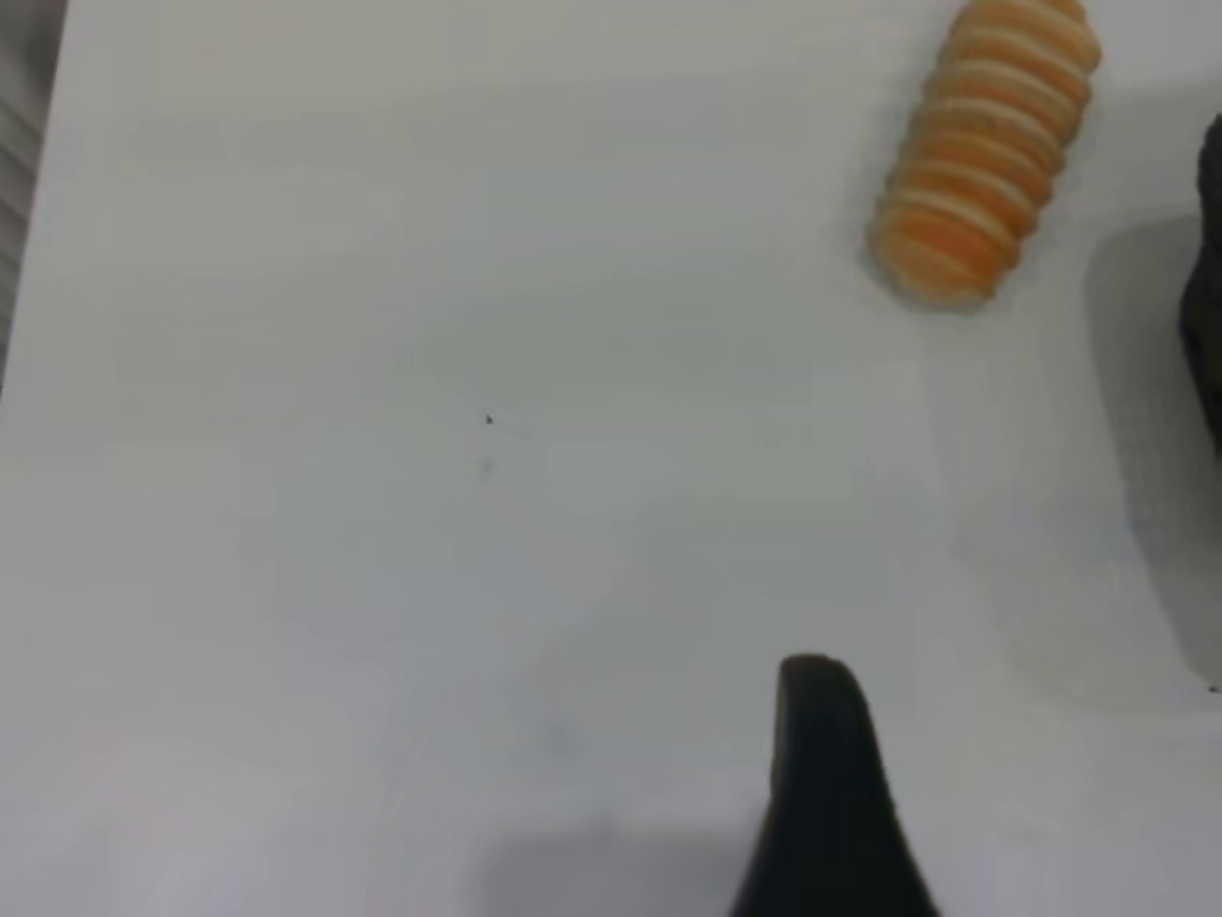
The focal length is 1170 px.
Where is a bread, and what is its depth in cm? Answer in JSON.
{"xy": [984, 155], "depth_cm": 46.3}
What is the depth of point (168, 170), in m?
0.539
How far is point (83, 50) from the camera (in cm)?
56.3
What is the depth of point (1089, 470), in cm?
46.5
